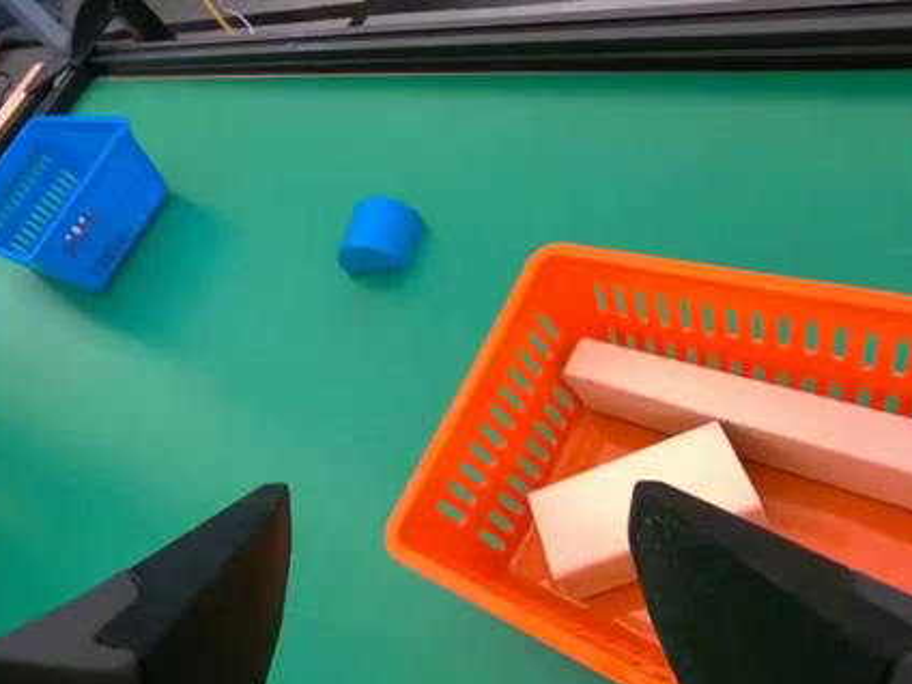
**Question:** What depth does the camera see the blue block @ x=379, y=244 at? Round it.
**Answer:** About 33 centimetres.

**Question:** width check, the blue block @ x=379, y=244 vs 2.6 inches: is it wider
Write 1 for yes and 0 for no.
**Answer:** 0

